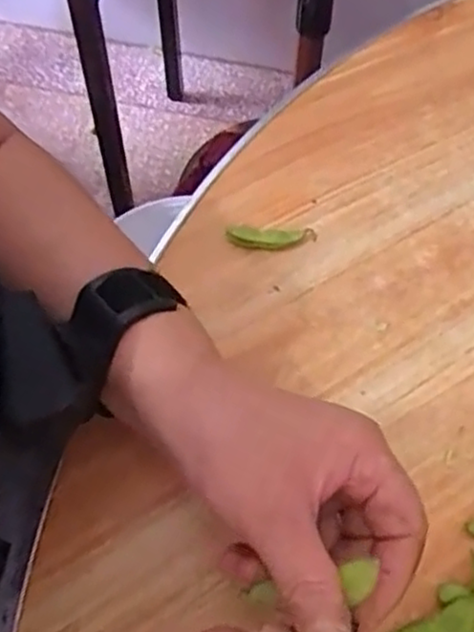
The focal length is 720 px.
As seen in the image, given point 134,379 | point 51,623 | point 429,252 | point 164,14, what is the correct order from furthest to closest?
point 164,14, point 429,252, point 51,623, point 134,379

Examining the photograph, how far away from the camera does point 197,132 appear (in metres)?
1.559

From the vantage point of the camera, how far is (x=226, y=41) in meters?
1.665

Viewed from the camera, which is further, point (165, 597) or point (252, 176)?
point (252, 176)

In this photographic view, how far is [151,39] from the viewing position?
63.78 inches

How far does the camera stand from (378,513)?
0.906 ft

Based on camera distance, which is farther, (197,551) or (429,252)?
(429,252)

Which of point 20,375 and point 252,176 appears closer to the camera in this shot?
point 20,375

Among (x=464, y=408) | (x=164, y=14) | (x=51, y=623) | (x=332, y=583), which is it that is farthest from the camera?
(x=164, y=14)

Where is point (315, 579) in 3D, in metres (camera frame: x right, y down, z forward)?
(0.028, 0.093, 0.254)

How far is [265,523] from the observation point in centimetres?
26.5

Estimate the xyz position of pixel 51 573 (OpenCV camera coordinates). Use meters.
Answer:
(-0.087, 0.121, 0.348)

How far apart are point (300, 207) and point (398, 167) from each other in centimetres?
7.7

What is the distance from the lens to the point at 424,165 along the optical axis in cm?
47.5

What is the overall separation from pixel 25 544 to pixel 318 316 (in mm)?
194

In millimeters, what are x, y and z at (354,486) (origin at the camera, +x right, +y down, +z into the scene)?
(46, 66, 277)

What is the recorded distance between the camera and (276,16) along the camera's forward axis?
1.555 m

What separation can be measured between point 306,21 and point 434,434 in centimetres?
82.4

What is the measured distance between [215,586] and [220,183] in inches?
9.46

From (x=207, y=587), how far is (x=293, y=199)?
237mm

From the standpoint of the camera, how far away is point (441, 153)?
48.1 centimetres

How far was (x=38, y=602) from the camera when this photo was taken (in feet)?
1.118

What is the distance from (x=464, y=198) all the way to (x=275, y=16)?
1.246 metres
